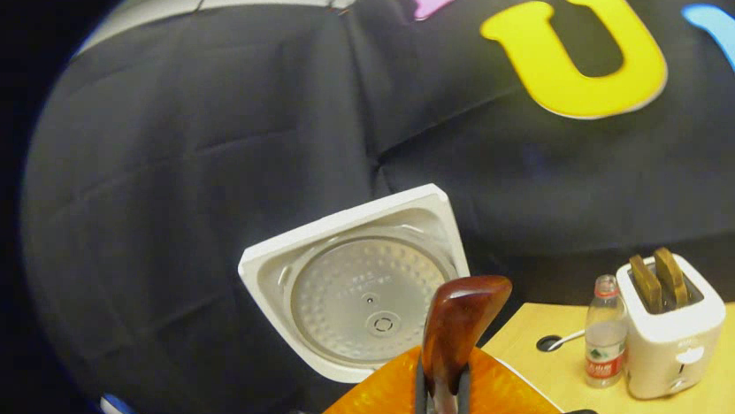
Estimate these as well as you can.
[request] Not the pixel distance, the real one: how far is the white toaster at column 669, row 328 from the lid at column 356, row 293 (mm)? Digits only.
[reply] 343
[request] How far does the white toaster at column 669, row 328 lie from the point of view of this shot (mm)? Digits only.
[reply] 139
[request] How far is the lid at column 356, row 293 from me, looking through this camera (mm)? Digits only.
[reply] 259
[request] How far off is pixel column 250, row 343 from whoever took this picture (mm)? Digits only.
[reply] 739
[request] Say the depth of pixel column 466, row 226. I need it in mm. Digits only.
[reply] 640
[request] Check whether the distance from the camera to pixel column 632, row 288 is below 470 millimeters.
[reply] Yes
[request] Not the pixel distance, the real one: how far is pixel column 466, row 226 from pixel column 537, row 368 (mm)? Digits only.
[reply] 396
